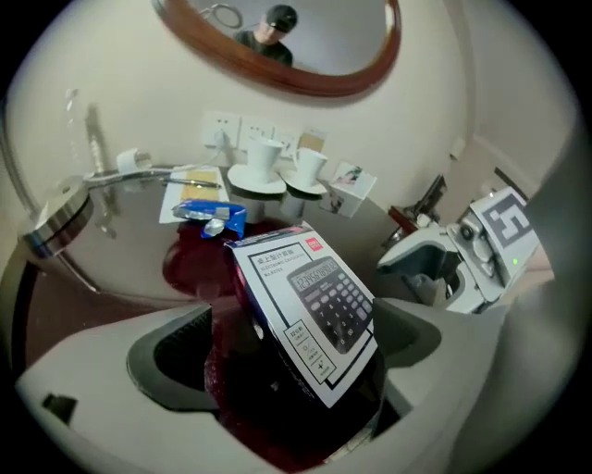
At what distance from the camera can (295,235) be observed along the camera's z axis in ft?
0.580

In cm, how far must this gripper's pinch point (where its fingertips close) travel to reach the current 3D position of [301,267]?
3.8

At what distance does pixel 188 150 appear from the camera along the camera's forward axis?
0.917 feet

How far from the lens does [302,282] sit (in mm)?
130

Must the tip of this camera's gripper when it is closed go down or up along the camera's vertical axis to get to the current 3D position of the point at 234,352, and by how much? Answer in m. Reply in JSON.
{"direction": "down", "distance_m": 0.050}

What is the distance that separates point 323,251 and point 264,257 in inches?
3.10

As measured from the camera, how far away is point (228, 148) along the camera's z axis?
326 mm

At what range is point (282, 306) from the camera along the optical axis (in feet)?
0.345

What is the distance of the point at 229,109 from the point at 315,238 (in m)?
0.373

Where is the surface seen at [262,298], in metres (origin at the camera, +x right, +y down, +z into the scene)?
(-0.025, 0.052, 0.104)

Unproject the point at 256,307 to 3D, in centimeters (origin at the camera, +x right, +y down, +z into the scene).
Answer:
(-2.9, 6.0, 10.3)

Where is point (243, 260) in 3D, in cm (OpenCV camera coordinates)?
(-4.5, 2.5, 12.2)

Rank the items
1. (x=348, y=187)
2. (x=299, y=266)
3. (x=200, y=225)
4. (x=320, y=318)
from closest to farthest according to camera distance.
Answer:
(x=320, y=318)
(x=299, y=266)
(x=200, y=225)
(x=348, y=187)

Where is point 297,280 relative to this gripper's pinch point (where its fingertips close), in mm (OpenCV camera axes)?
(-4, -9, 20)

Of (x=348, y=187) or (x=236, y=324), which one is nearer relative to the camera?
(x=236, y=324)

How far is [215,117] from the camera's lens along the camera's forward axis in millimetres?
257

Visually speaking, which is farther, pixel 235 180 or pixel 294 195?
pixel 294 195

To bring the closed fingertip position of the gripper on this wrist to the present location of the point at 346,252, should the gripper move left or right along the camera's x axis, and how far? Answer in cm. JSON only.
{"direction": "right", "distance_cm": 9.1}

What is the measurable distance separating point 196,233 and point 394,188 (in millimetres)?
1209

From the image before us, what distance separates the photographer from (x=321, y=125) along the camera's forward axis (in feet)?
1.295

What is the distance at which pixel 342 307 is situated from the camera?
124 mm

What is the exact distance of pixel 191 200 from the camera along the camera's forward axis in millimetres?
166

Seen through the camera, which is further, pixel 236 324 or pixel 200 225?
pixel 200 225

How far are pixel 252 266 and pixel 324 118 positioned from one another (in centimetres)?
50.3

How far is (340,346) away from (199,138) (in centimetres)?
47.0

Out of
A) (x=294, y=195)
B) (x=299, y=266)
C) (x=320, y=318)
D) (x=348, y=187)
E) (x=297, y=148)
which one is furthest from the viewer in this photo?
(x=348, y=187)

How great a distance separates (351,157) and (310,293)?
0.624 m
